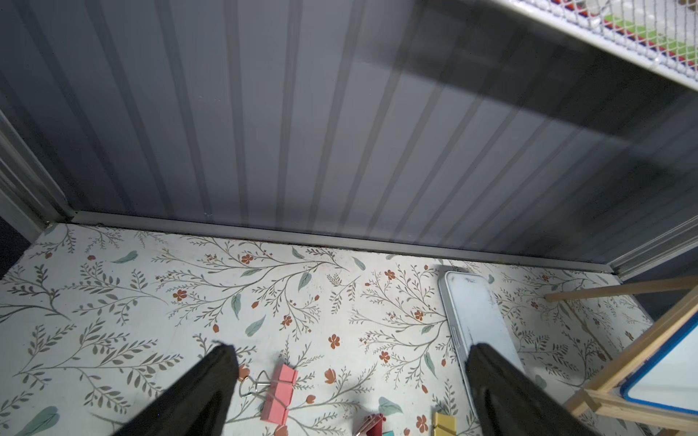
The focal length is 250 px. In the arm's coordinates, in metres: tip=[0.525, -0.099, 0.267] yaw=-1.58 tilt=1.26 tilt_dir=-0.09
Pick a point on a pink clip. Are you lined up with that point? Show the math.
Pink clip: at (279, 393)
Where the gripper would land if it went straight down: (296, 433)
Gap right in the picture: about -0.024 m
Gap up in the picture: about 0.031 m
Picture right, in the arm's axes = (cos(yaw), sin(yaw)) = (cos(-1.58), sin(-1.58)) = (-0.009, -1.000)
Picture up, in the arm's axes = (-sin(yaw), cos(yaw)) = (1.000, -0.009)
Move = gap right * picture right + gap up * picture up = -0.024 * (-0.009, -1.000) + 0.031 * (1.000, -0.009) = (0.031, 0.024) m
Target = tip + move = (0.525, -0.099) + (0.031, 0.024) = (0.556, -0.075) m
Length of the move = sqrt(0.031^2 + 0.024^2) = 0.039 m
Lined up (within 0.02 m)? 0.039 >= 0.02, so no
